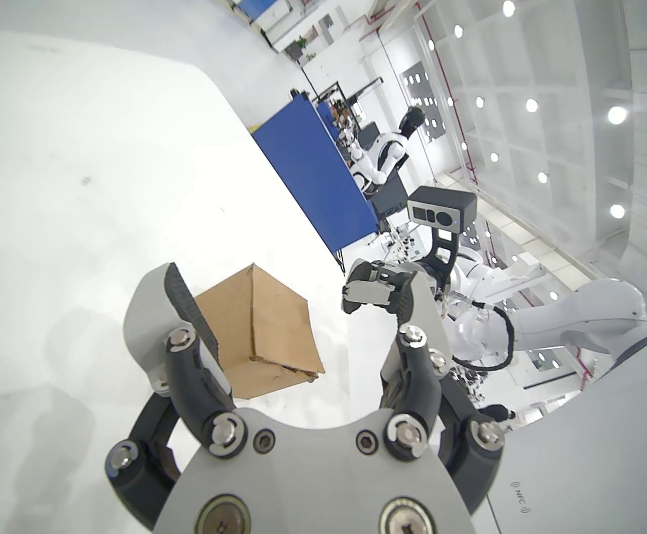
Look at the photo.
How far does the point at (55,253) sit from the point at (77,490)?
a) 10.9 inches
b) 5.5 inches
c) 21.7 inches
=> b
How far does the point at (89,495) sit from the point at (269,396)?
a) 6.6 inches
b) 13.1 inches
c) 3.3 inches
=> a
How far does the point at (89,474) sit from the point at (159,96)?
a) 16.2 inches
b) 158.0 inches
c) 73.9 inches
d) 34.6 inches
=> a
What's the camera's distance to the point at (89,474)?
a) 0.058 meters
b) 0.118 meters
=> b
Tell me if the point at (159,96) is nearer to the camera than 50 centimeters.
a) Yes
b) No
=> a
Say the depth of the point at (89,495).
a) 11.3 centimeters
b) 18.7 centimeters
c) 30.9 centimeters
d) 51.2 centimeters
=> a
